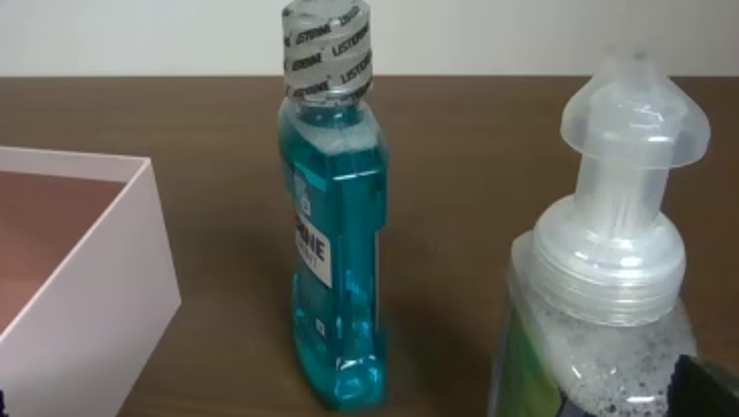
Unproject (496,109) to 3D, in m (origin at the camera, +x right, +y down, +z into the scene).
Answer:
(0.105, -0.084, 0.558)

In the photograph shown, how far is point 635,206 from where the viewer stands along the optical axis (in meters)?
0.181

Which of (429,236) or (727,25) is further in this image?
(727,25)

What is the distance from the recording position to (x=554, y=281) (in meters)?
0.194

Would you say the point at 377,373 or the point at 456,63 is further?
the point at 456,63

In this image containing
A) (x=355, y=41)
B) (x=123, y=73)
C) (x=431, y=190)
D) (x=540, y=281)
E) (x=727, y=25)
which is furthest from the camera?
(x=123, y=73)

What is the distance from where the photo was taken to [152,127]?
1.766ft

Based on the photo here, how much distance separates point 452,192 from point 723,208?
0.555 feet

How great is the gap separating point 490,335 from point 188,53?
1.399ft

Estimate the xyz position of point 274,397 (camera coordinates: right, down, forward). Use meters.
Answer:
(-0.045, 0.087, 0.306)

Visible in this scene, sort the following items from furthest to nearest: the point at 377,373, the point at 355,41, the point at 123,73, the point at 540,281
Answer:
the point at 123,73
the point at 377,373
the point at 355,41
the point at 540,281

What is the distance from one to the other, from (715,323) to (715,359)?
0.027 meters

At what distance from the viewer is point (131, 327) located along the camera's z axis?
0.303 meters

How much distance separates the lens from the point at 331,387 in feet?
0.949

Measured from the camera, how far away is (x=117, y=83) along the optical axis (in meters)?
0.620

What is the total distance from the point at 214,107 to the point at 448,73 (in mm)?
221

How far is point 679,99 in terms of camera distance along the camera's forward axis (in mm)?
175

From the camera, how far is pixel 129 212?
0.958 ft

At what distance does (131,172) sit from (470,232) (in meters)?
0.207

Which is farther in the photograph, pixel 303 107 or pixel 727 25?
pixel 727 25

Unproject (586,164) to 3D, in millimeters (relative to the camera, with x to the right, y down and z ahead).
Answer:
(58, -12, 183)

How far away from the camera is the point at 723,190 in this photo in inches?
17.82

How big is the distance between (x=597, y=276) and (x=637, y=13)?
18.48 inches
